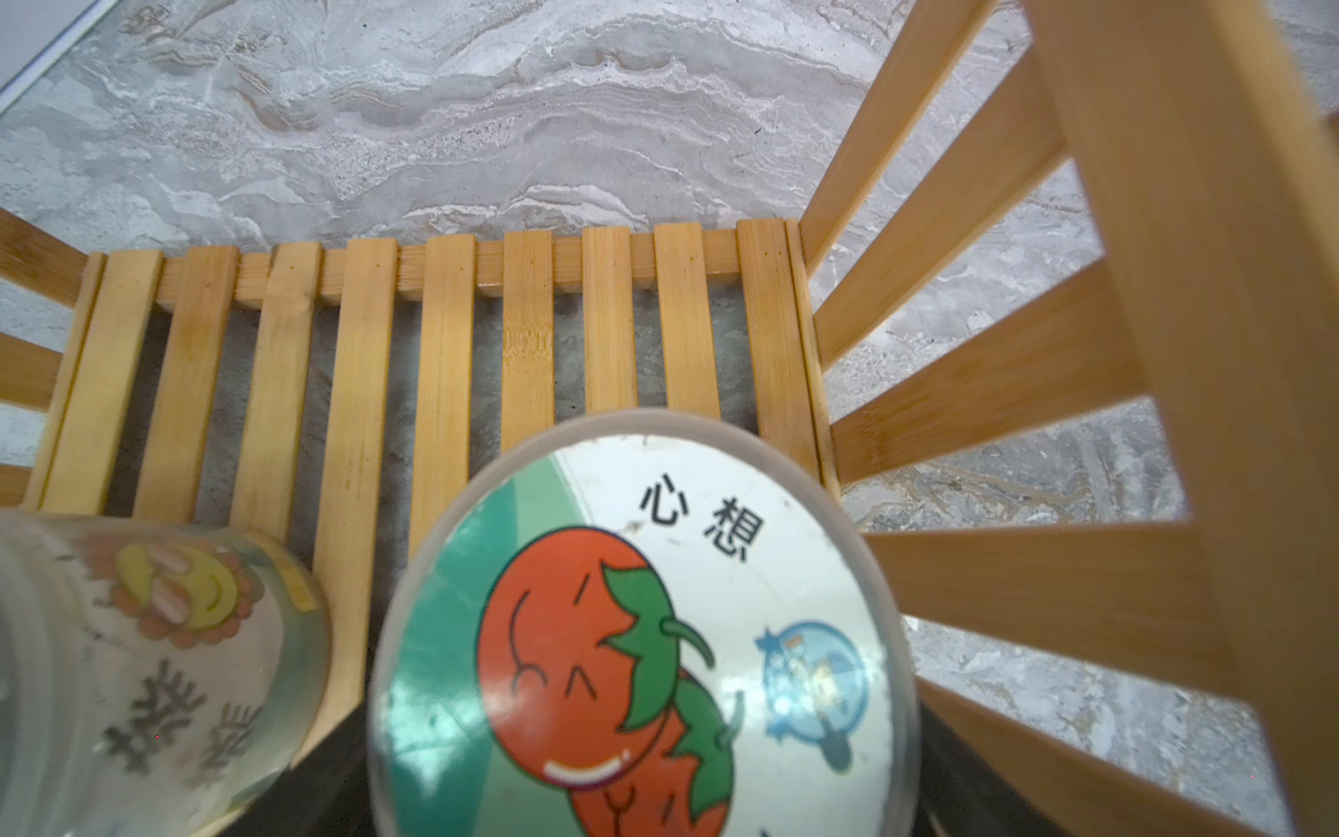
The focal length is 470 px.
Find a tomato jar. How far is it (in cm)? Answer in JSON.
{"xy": [644, 667], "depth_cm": 7.1}
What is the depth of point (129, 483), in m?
0.176
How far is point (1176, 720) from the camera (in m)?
0.170
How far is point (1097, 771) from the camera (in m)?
0.078
